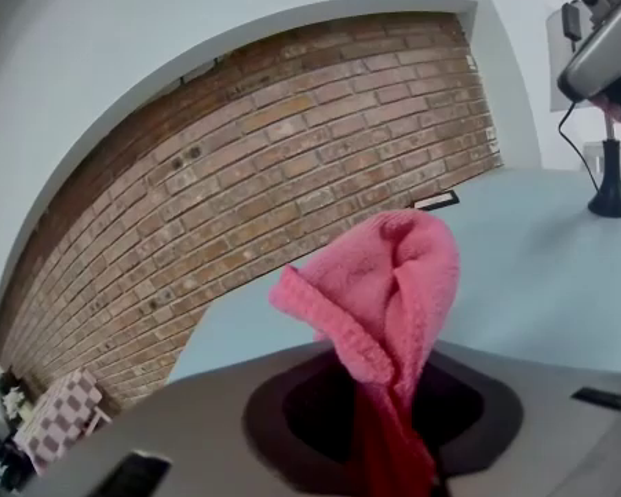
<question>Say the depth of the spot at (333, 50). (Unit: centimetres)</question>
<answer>49.5 cm.</answer>
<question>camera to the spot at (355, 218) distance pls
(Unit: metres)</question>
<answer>0.666 m.</answer>
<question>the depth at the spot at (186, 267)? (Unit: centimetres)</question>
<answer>71.5 cm.</answer>
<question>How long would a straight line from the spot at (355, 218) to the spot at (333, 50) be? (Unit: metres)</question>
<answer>0.558 m.</answer>
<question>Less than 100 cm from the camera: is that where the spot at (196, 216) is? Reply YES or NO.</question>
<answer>YES.</answer>
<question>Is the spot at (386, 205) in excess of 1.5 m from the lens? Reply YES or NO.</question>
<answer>NO.</answer>
